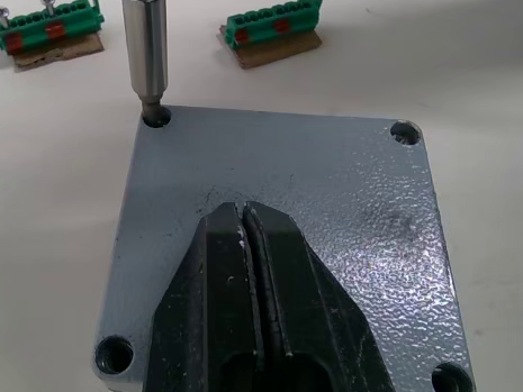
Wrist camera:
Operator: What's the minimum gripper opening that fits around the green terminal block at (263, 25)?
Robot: 0.013 m
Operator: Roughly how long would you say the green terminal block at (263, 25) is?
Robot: 0.047 m
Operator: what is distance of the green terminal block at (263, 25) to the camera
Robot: 0.205 m
